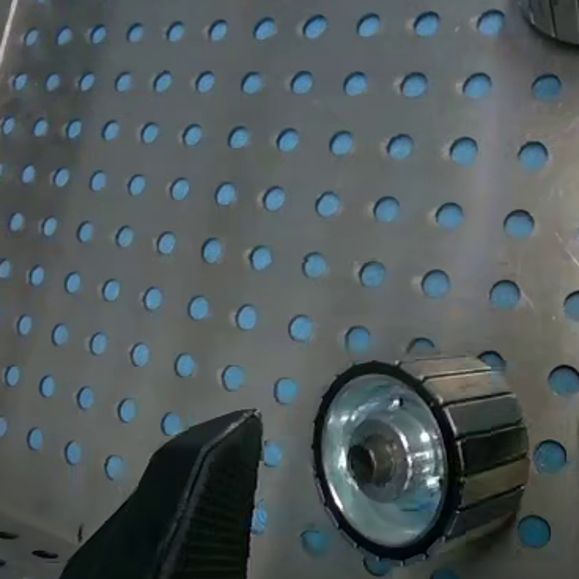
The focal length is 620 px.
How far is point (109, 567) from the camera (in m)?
0.065
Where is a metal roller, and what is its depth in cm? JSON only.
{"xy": [419, 441], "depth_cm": 10.0}
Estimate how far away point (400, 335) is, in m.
0.136
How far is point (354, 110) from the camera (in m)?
0.150
